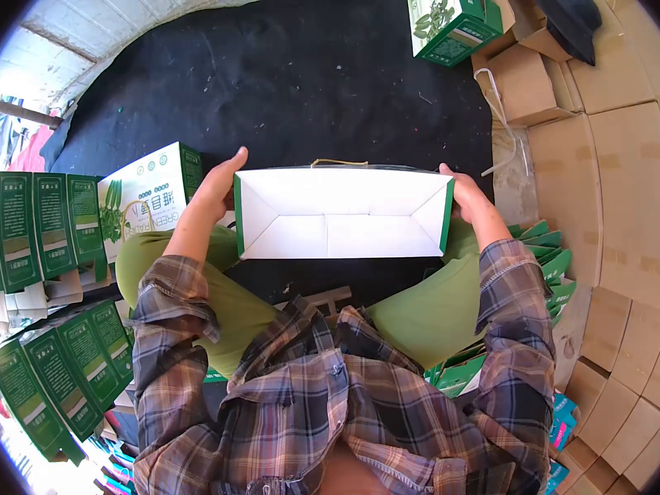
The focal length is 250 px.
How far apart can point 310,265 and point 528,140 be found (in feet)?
3.143

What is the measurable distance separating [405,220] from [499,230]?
15.3cm

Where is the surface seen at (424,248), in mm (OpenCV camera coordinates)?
(159, 2, 408)

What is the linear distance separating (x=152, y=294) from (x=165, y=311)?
25 millimetres

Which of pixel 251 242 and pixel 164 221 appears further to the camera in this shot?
pixel 164 221

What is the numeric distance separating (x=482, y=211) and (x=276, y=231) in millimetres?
317

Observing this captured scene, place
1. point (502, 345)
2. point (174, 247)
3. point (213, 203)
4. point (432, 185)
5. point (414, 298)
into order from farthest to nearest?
point (414, 298), point (432, 185), point (213, 203), point (174, 247), point (502, 345)

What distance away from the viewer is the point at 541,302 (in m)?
0.216

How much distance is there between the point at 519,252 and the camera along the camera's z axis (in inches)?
10.53

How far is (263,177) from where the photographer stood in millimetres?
363

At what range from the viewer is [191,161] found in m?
0.587

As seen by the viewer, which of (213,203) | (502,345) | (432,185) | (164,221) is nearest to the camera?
(502,345)

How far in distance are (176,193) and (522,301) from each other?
0.718m

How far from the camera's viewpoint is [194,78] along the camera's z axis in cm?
60.5

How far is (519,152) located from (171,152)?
112.6 cm

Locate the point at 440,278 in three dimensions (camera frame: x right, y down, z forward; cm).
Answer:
(18.9, 5.4, 40.2)

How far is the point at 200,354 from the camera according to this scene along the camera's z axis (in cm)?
26.2

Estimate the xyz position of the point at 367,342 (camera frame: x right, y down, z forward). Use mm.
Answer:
(58, 148, 372)

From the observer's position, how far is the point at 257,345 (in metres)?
0.388

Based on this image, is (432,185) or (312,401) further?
(432,185)

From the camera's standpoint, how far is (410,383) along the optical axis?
253 mm

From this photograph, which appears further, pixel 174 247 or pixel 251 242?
pixel 251 242

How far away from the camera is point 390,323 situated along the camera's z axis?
0.426 metres
